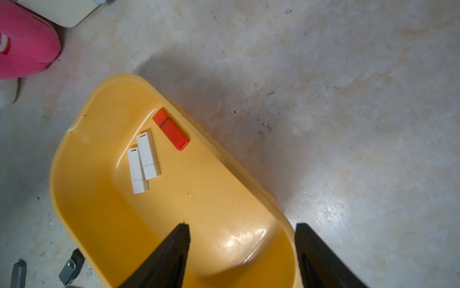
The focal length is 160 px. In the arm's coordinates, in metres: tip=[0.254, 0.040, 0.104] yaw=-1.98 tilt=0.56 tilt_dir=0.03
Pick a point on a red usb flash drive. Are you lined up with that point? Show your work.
Red usb flash drive: pixel (170, 129)
Where the gripper would land: (257, 190)
Offset right in the image ≈ -0.105 m
Offset up in the image ≈ 0.066 m
Image right, in the arm's axes = (cos(yaw), sin(yaw)) = (cos(-1.98), sin(-1.98)) = (-0.398, -0.917)
Image up, in the arm's axes = (-sin(yaw), cos(yaw)) = (0.917, -0.398)
Move = offset right · image right + offset up · image up = -0.105 · (-0.398, -0.917) + 0.066 · (0.917, -0.398) = (0.102, 0.070) m
New position = tip + move = (0.254, 0.040) + (0.102, 0.070) = (0.356, 0.110) m
Distance to move = √(0.102² + 0.070²) = 0.124 m
Lined up (within 0.02 m)? 0.124 ≥ 0.02, so no
